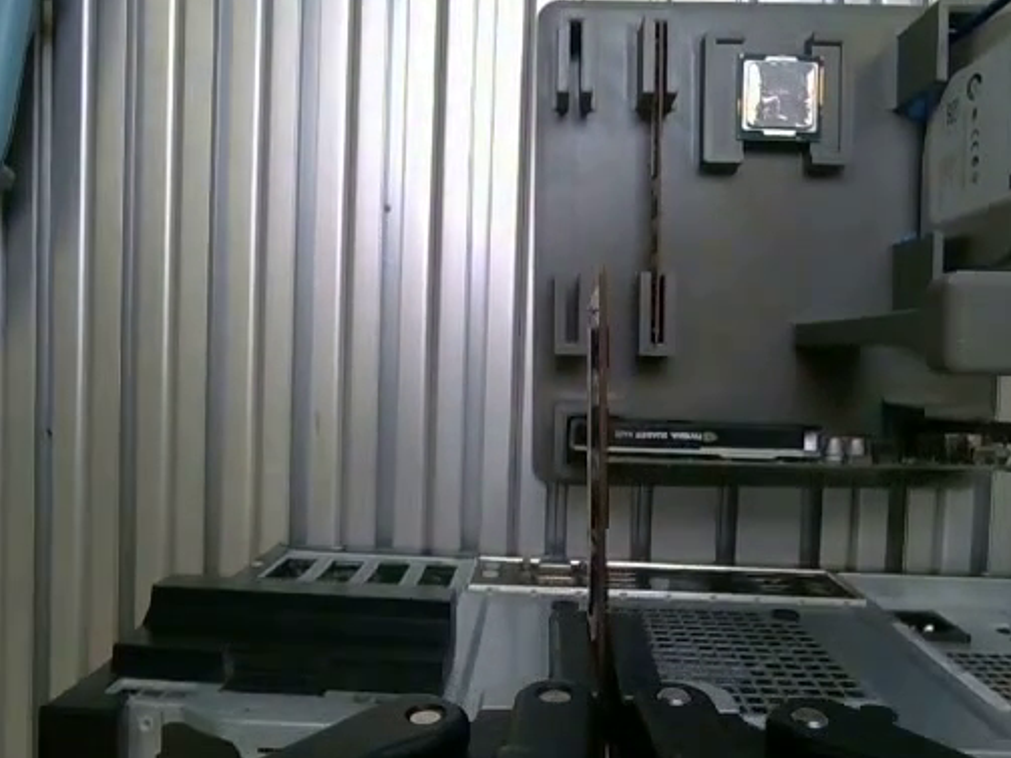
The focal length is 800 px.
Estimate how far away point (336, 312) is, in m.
0.357
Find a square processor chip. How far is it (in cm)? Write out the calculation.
Location: (782, 87)
Opposite edges: (781, 57), (781, 141)
Size in pixels = 141 − 57 = 84 px
Physical size ≈ 3.5 cm
Distance from the camera = focal length × physical size ÷ size in pixels = 800 × 3.5 ÷ 84 = 33.3 cm
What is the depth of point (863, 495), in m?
0.364
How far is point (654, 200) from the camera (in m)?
0.347
